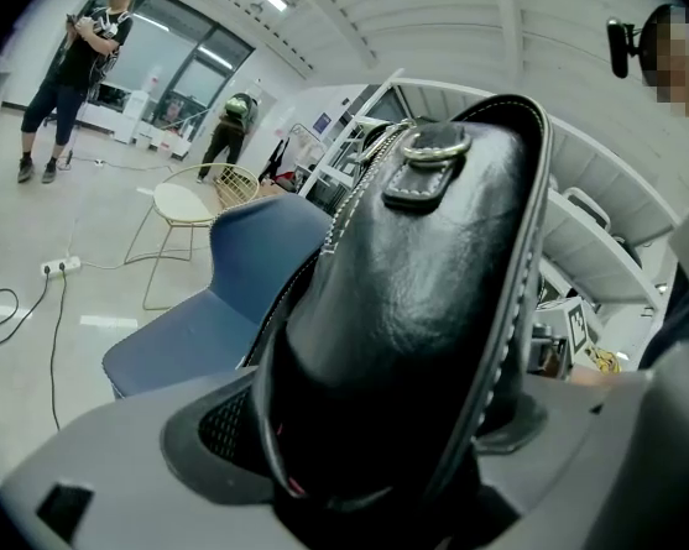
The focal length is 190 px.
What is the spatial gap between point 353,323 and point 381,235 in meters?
0.044

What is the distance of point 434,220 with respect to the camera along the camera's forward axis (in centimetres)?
7.7

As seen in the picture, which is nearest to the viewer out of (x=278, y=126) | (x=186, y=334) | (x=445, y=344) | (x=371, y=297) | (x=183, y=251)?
(x=445, y=344)

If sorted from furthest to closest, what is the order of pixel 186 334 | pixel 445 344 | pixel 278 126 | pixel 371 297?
pixel 278 126, pixel 186 334, pixel 371 297, pixel 445 344

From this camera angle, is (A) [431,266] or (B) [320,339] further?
(B) [320,339]

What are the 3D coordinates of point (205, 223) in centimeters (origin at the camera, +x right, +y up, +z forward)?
(-67.8, 25.3, 78.9)

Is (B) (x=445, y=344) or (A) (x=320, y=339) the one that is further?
(A) (x=320, y=339)

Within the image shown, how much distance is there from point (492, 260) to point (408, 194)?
4.9cm

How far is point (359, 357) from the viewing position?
7.7 centimetres

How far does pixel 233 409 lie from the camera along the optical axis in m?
0.081

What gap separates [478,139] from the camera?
75 millimetres

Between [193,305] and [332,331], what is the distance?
57.3cm

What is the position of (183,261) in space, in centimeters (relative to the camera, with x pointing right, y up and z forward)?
(-114.7, 9.7, 111.3)

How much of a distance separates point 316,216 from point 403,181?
0.468 metres

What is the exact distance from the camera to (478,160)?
73mm

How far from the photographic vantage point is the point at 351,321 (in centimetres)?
8.5

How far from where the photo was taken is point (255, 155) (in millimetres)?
3205

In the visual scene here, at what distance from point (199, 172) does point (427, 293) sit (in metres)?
3.736

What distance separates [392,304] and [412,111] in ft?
6.112

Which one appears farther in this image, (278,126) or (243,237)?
(278,126)

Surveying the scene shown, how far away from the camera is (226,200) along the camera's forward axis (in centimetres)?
246.1

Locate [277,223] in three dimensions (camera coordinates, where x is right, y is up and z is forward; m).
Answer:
(-0.188, 0.146, 0.503)

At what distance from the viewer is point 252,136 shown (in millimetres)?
2958
